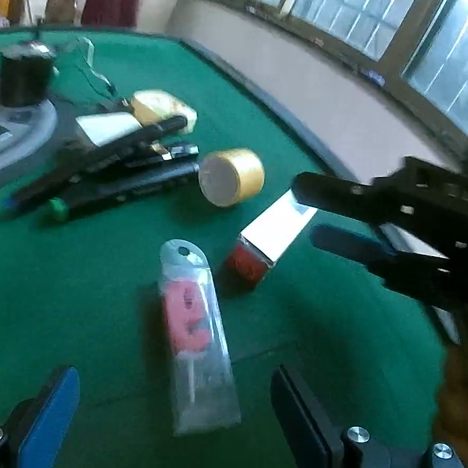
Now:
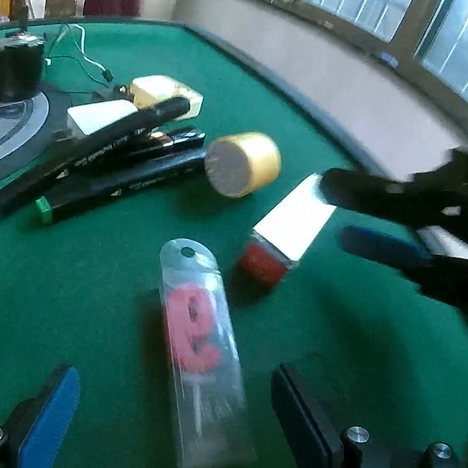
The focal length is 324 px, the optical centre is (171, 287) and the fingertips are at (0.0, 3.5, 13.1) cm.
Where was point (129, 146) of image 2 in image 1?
[133, 157]
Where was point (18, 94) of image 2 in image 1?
[28, 101]
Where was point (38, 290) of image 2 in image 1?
[47, 283]
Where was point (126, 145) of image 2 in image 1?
[131, 156]
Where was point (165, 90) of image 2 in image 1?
[164, 106]
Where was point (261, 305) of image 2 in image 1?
[245, 299]
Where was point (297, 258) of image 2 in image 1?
[277, 258]
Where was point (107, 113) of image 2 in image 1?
[112, 126]
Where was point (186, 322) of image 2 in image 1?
[182, 309]
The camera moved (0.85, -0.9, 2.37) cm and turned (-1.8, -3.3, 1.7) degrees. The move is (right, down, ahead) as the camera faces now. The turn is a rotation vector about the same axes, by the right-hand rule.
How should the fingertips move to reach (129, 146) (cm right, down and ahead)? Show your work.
Match in image 1: (133, 157)
Lens distortion: large, but it has little effect on this depth
With the camera's turn undone = (133, 157) rotated by (1.8, 3.3, -1.7) degrees = (147, 147)
Disparity in x = 147 - 129 = 18 px
Pixels from centre = 147 - 171 = -24 px
Depth = (focal length * move right - pixels from centre * move ahead) / disparity = (324 * 0.85 - (-24) * 2.37) / 18 = (275.4 - (-56.88)) / 18 = 332.28 / 18 = 18.5 cm
Right of the camera: about -2.6 cm
Down from the camera: about -8.6 cm
From the fingertips = (right, down, depth) - fingertips = (-2.6, -8.6, 18.5) - (0.0, 3.5, 13.1) = (-2.6, -12.1, 5.4) cm
Between the fingers? no
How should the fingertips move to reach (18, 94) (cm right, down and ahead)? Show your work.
Match in image 1: (28, 101)
Lens distortion: too large to triangulate
Depth by eye: about 22.7 cm
Right of the camera: about -13.6 cm
Down from the camera: about -17.1 cm
From the fingertips = (right, down, depth) - fingertips = (-13.6, -17.1, 22.7) - (0.0, 3.5, 13.1) = (-13.6, -20.6, 9.6) cm
Between the fingers? no
